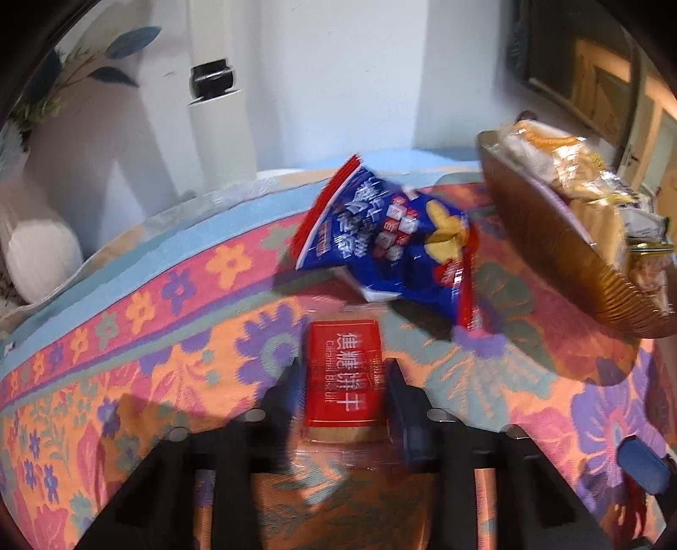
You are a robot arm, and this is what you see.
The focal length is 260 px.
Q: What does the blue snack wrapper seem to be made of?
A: Shiny plastic
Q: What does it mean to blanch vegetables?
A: Boil briefly, then cool in ice water
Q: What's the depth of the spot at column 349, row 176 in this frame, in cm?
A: 14.8 cm
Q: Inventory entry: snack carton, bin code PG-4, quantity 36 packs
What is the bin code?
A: PG-4
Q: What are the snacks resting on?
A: A colorful floral tablecloth
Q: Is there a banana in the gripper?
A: No
